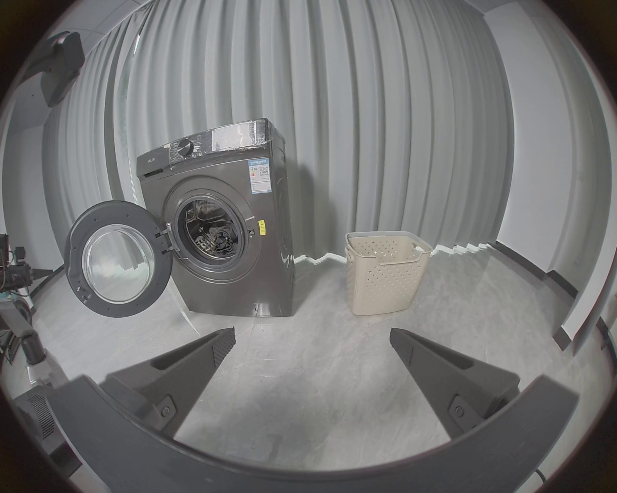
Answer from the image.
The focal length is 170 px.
Q1. Q: distance between the spot at 408,203 and the spot at 451,229, in centimeters? Roughly is fine. Number only.
A1. 57

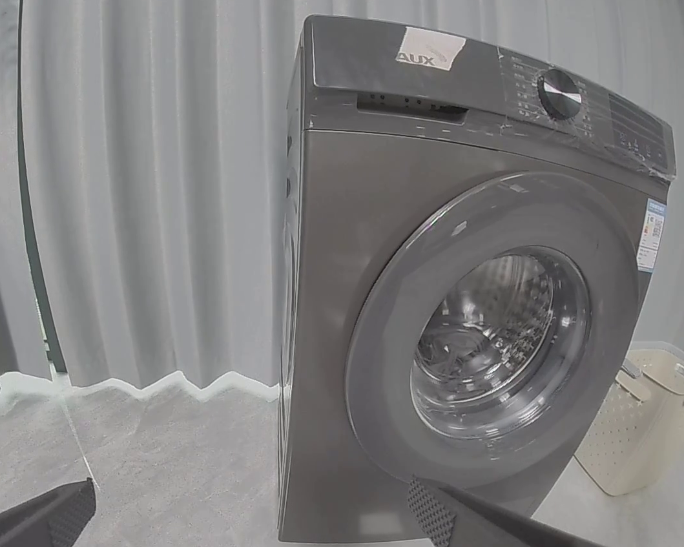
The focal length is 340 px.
Q2. Q: distance between the spot at 203,316 and the spot at 337,143, in centimeters? Roughly is fine. Number only.
A2. 76

